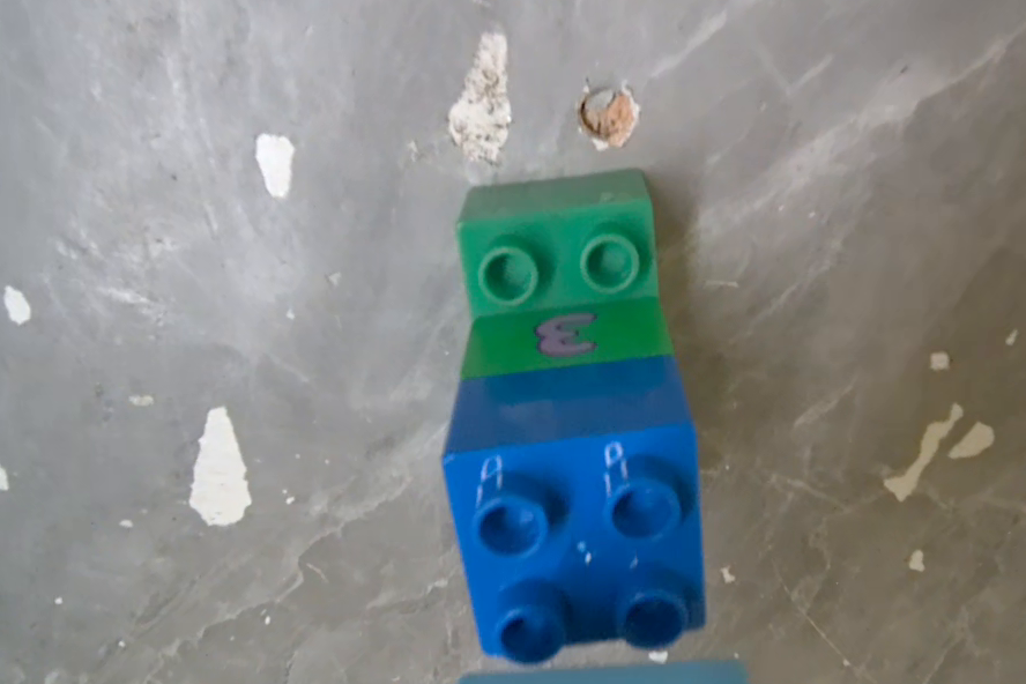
Image-space vertical direction needed to move the blue brick seen at (574, 477) onto the long green plastic brick seen at (559, 242): up or down?
Up.
In terms of width, is the blue brick seen at (574, 477) smaller than 6 cm?
Yes.
